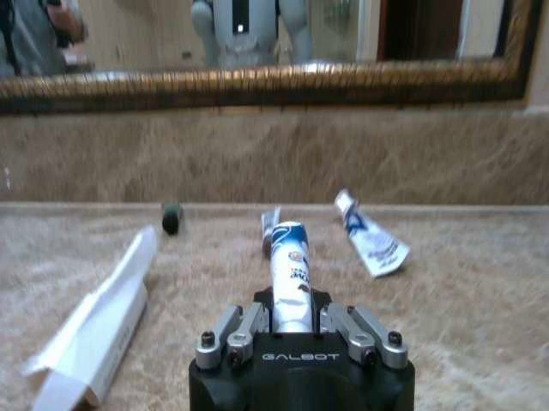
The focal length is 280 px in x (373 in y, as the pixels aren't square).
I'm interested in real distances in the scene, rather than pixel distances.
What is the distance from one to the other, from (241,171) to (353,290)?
0.27 meters

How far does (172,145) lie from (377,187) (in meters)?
0.36

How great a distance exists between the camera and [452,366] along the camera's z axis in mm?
222

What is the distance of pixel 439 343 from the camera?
241 millimetres

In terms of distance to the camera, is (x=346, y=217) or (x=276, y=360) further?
(x=346, y=217)

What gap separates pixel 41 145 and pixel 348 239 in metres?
0.57

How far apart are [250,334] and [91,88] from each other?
498mm

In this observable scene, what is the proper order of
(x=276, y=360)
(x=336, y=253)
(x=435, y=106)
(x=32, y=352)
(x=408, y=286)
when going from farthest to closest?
(x=435, y=106)
(x=336, y=253)
(x=408, y=286)
(x=32, y=352)
(x=276, y=360)

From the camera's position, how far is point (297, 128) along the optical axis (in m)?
0.47

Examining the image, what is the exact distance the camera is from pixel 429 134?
0.46 metres

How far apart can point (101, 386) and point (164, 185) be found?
0.35 meters

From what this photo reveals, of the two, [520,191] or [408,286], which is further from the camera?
[520,191]

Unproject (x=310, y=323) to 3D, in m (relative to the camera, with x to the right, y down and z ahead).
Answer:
(0.023, 0.056, 0.188)

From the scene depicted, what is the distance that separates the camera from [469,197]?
1.566 ft

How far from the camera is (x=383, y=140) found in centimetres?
46.7

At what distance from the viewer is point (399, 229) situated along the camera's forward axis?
0.42 metres

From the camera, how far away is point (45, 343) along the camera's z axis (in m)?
0.25

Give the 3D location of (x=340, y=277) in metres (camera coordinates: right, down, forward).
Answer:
(0.074, 0.058, 0.326)

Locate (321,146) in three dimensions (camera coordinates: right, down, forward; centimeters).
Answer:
(7.5, -8.3, 47.8)

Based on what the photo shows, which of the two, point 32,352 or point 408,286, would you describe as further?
point 408,286

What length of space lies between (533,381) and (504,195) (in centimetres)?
34.4

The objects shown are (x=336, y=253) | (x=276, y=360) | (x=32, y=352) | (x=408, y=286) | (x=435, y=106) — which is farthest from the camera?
(x=435, y=106)

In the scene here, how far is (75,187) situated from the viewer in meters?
0.54
